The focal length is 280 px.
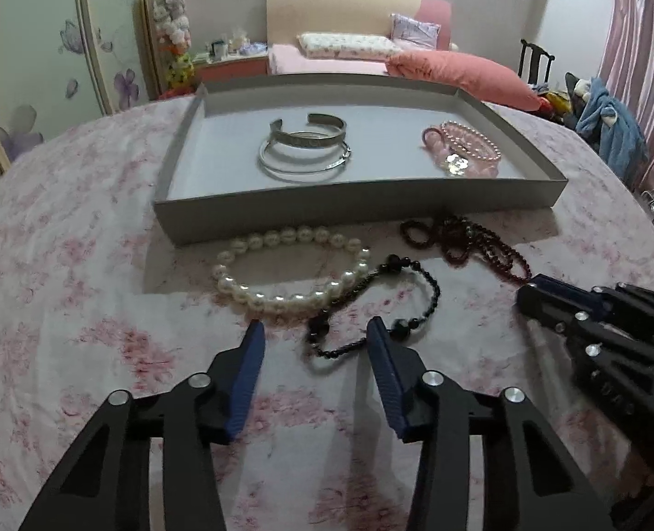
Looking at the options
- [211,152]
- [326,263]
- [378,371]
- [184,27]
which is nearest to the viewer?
[378,371]

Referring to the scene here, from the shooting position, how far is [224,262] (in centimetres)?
14.6

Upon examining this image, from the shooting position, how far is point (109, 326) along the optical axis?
118mm

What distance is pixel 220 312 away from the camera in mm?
133

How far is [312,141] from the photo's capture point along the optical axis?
203 millimetres

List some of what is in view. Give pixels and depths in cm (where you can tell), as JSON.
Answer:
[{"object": "grey tray", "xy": [363, 209], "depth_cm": 16.2}, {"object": "black bead bracelet", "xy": [381, 305]}, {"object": "white pearl bracelet", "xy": [289, 273]}]

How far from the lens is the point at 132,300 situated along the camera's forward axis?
0.13 meters

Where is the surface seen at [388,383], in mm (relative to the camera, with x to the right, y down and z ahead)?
(20, 38, 86)

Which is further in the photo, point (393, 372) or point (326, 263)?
point (326, 263)

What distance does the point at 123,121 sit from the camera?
10.47 inches

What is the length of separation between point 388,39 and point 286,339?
2268 mm

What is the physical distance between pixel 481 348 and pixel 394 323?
0.169ft

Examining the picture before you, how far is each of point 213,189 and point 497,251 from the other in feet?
0.66

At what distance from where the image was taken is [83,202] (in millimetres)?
173

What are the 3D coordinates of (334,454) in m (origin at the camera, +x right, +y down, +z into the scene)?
(0.004, 0.078, 0.099)

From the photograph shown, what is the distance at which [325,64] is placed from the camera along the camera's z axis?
1.31 m

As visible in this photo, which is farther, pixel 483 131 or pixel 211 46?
pixel 211 46

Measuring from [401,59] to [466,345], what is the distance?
151.6cm
